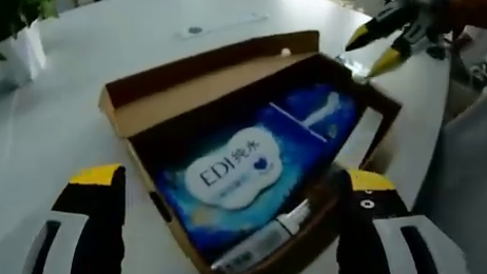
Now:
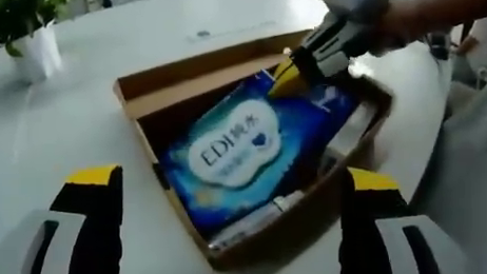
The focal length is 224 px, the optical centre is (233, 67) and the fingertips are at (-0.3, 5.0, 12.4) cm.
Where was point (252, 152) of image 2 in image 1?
[253, 175]
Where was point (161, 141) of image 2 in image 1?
[156, 160]
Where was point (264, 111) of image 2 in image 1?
[264, 136]
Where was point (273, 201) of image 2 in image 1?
[275, 220]
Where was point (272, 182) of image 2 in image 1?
[273, 206]
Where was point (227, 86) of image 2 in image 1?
[223, 99]
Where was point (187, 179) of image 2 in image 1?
[184, 200]
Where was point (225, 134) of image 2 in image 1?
[226, 157]
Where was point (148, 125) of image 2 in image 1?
[139, 144]
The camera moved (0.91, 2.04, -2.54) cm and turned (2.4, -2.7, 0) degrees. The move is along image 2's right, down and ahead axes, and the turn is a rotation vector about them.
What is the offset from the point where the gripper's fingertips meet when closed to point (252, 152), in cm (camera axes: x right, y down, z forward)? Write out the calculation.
Match in image 1: (253, 175)
Lens distortion: too large to triangulate
Depth by eye ≈ 22.7 cm
Right of the camera ≈ 2.1 cm
Down from the camera ≈ 9.1 cm
Offset = (right, down, depth) - fingertips = (2.1, 9.1, 22.7) - (-0.3, 5.0, 12.4) = (2.4, 4.1, 10.3) cm
Between the fingers? no
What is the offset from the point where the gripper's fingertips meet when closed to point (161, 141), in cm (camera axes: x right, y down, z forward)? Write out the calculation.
Match in image 1: (156, 160)
Lens distortion: too large to triangulate
Depth by eye ≈ 23.4 cm
Right of the camera ≈ -8.1 cm
Down from the camera ≈ 8.4 cm
Offset = (right, down, depth) - fingertips = (-8.1, 8.4, 23.4) - (-0.3, 5.0, 12.4) = (-7.8, 3.4, 11.0) cm
Between the fingers? no
